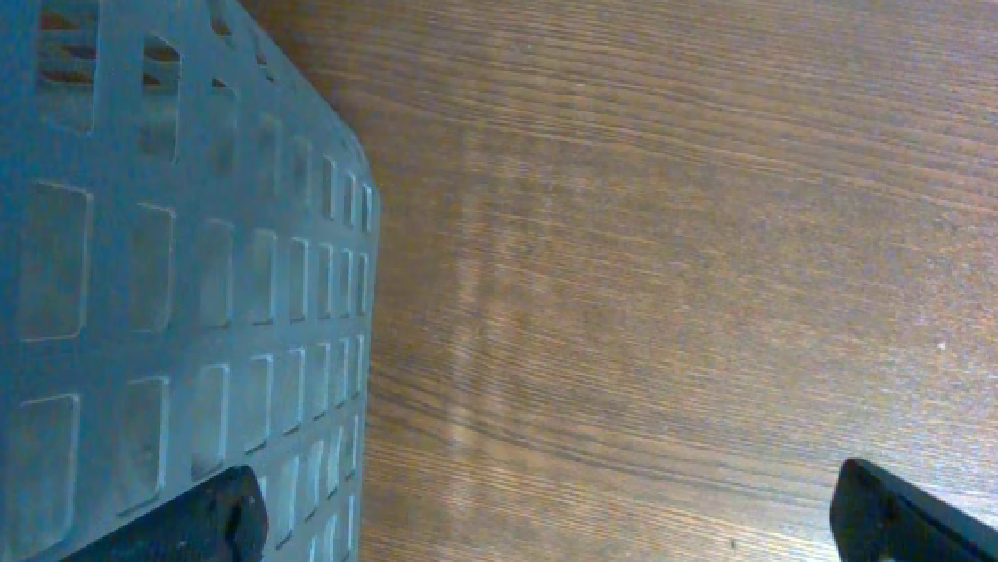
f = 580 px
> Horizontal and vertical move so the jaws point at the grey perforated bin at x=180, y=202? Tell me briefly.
Approximately 8.4 cm to the left and 3.3 cm up.
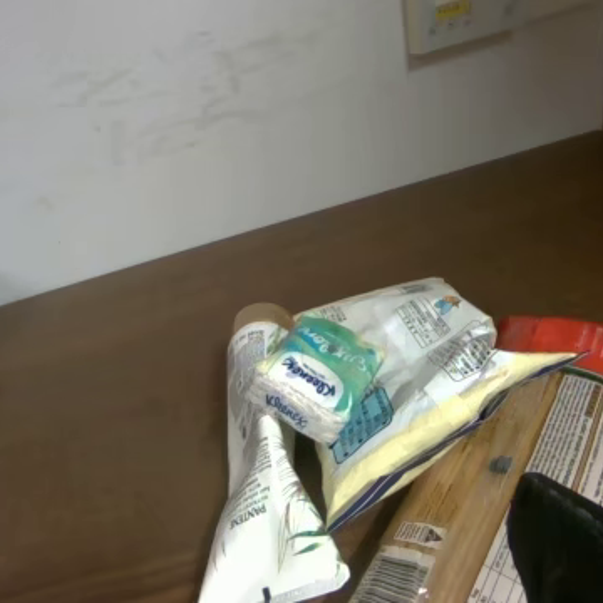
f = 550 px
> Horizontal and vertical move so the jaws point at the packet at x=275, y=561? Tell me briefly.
Approximately 1.3 cm to the right and 12.2 cm down.
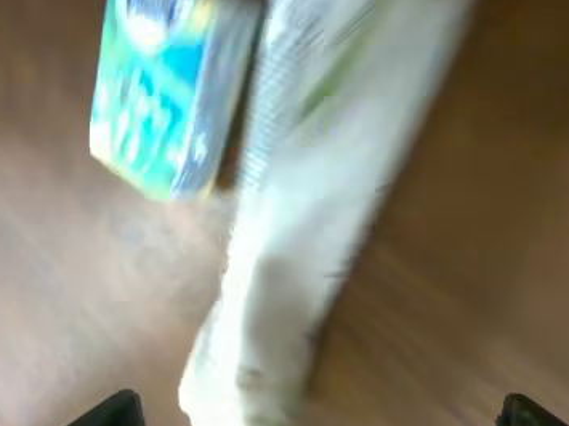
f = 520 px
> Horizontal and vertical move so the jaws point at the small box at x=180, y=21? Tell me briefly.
Approximately 4.5 cm to the left and 6.3 cm up.
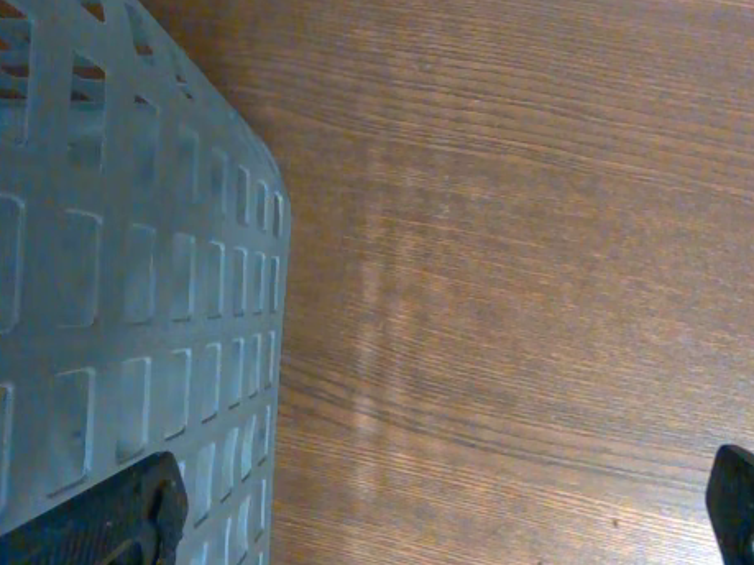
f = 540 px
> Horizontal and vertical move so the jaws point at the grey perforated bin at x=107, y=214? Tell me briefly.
Approximately 8.7 cm to the left and 3.0 cm up.
